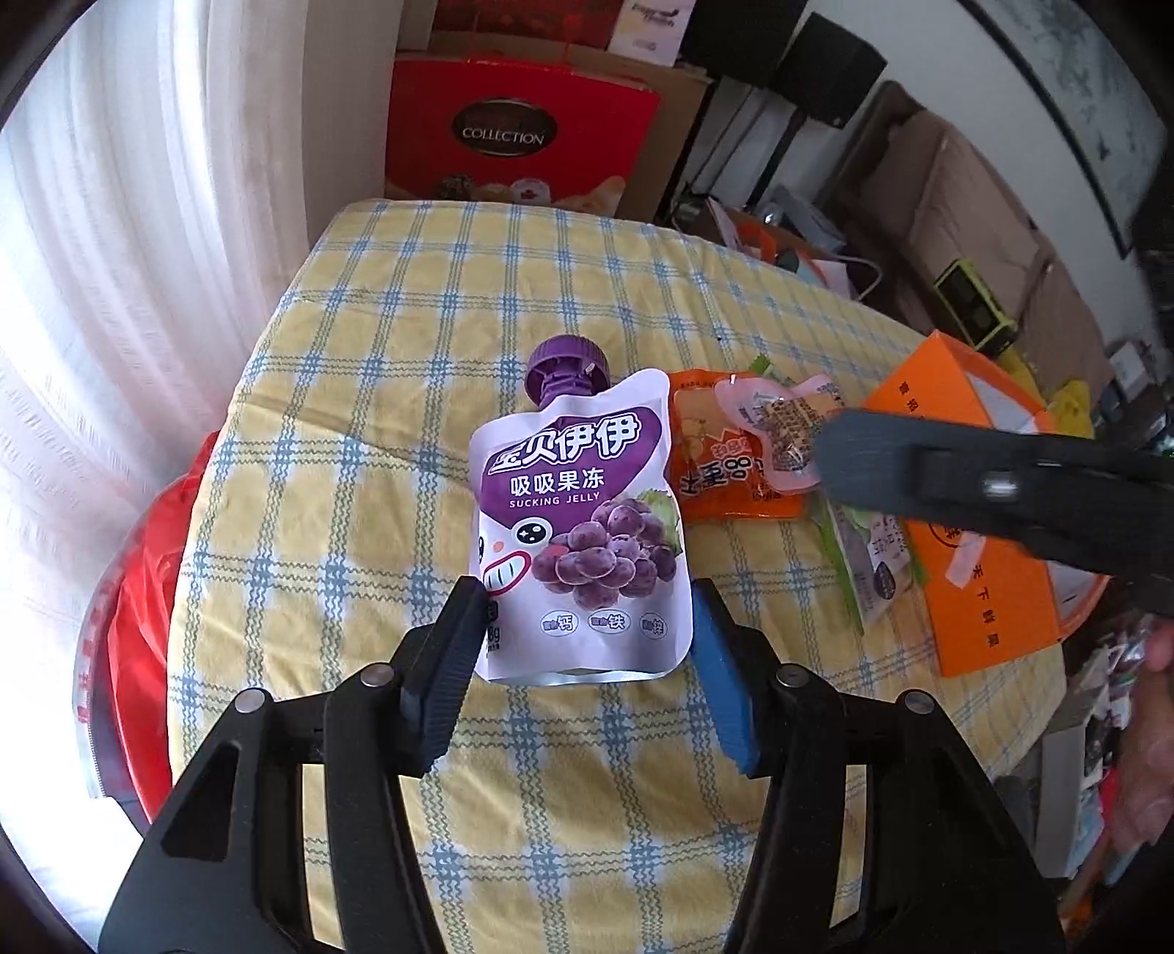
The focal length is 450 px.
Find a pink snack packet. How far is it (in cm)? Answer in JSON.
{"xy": [778, 434], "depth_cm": 17.8}
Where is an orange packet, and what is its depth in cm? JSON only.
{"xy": [723, 470], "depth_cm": 17.5}
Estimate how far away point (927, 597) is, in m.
0.18
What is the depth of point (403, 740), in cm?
6.4
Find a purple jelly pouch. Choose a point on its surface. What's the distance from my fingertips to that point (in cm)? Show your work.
Where the fingertips would meet: pixel (582, 591), depth ≈ 13.1 cm
Purple jelly pouch: pixel (580, 529), depth ≈ 12.6 cm
Forward = object depth - fingertip depth = 12.6 - 13.1 = -0.5 cm
Right of the fingertips ≈ 0.0 cm
Down from the fingertips ≈ -1.9 cm
Distance = √(forward² + right² + down²) = √((-0.5)² + 0.0² + (-1.9)²) = 2.0 cm
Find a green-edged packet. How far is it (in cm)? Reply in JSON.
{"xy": [874, 566], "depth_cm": 16.3}
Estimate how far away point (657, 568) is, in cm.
11.6
